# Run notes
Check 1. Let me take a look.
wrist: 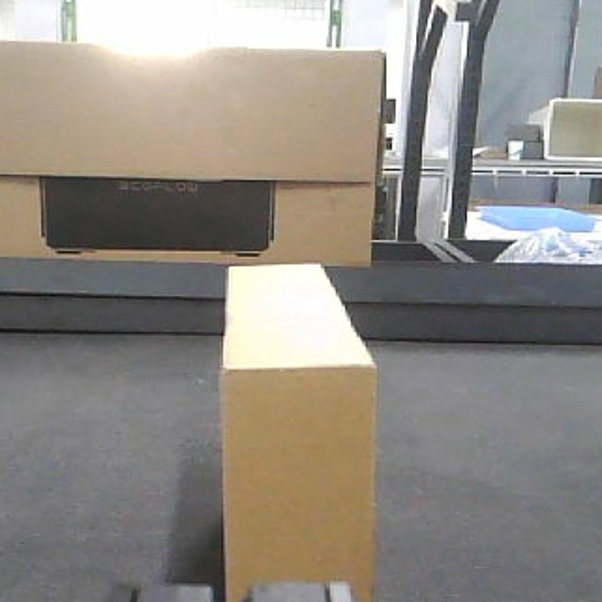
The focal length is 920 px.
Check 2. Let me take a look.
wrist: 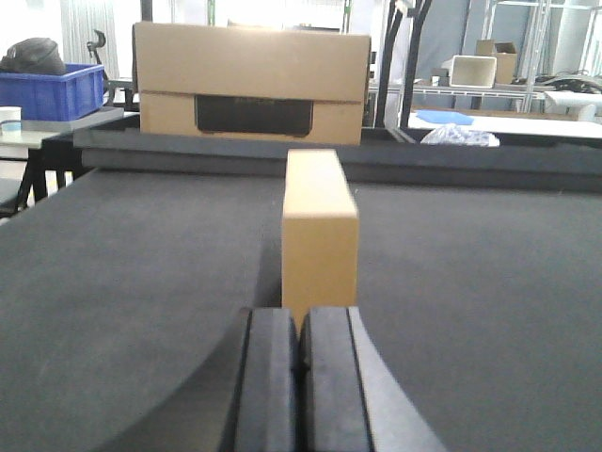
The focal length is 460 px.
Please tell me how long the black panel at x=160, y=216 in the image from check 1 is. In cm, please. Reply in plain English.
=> Roughly 25 centimeters.
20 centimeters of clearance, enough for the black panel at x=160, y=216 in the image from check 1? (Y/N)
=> Y
